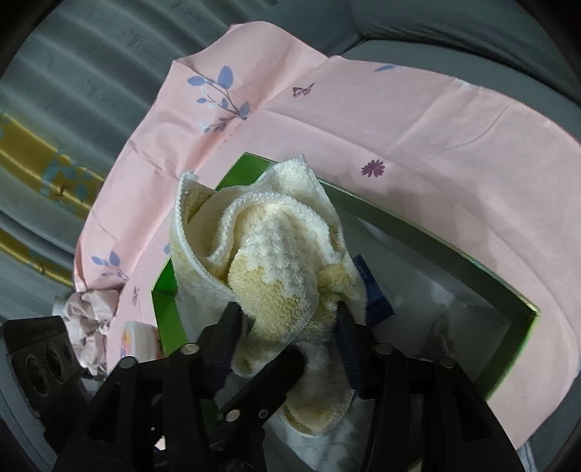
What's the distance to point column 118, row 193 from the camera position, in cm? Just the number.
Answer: 45.8
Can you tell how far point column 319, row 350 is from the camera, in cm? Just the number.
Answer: 9.9
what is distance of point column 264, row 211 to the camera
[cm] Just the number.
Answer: 11.1
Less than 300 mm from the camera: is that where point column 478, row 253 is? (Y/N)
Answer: Y
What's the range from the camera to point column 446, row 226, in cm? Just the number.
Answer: 14.9
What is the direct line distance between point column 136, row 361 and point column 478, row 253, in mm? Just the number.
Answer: 218
